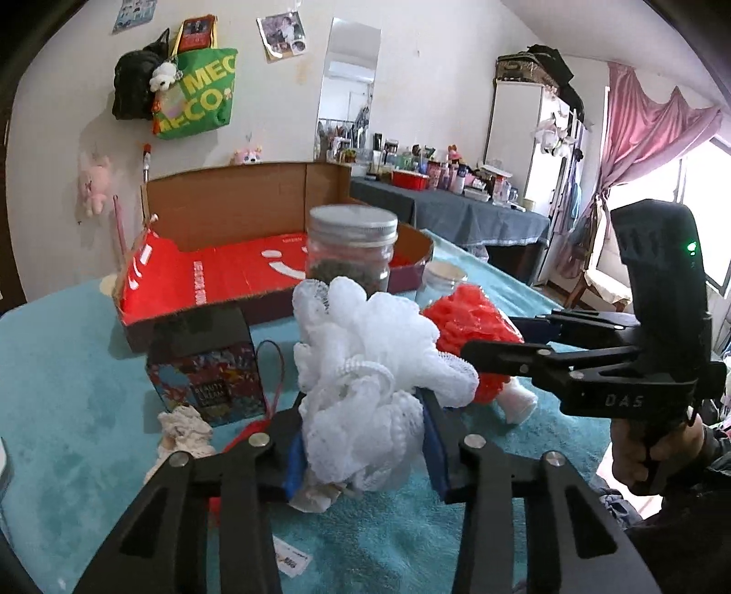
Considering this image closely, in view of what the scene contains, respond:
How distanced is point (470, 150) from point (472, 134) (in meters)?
0.122

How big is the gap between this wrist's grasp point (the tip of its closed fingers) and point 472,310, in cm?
7.8

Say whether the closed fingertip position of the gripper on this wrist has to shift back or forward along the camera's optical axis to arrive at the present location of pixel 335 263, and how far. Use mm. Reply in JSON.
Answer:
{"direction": "forward", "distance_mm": 32}

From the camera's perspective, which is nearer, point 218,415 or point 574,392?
point 574,392

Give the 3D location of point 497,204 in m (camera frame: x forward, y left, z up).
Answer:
(1.236, -0.670, 0.571)

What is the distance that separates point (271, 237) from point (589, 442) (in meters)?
0.543

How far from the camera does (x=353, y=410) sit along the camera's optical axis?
0.090m

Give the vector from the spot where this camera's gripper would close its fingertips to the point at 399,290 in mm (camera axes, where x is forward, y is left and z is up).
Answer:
(224, -43, 69)

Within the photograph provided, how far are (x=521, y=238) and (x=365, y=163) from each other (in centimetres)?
92.4

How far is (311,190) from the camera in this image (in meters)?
0.469

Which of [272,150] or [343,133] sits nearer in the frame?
[272,150]

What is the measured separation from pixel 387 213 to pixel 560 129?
1.955 m

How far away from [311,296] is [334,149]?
1413 mm

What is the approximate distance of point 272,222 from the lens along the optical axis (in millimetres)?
463

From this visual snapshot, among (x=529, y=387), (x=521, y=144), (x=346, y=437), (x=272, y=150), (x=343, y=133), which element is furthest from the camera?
(x=521, y=144)

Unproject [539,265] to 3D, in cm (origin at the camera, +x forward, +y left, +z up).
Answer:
(159.3, -115.8, 34.3)

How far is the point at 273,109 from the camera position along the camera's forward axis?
98.2 cm

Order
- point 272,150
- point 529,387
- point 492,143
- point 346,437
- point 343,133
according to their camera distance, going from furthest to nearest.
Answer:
point 492,143, point 343,133, point 272,150, point 529,387, point 346,437

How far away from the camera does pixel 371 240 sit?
160mm

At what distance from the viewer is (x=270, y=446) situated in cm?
7.4

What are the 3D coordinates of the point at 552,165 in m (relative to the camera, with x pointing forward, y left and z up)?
(1.445, -1.321, 1.077)

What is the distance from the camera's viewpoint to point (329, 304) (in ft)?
0.378

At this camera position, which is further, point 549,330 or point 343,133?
point 343,133

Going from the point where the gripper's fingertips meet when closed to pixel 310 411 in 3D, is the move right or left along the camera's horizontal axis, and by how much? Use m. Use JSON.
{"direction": "left", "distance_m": 0.019}

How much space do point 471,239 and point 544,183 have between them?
111.3 centimetres

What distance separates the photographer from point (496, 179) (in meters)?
1.294

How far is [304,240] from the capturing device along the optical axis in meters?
0.479
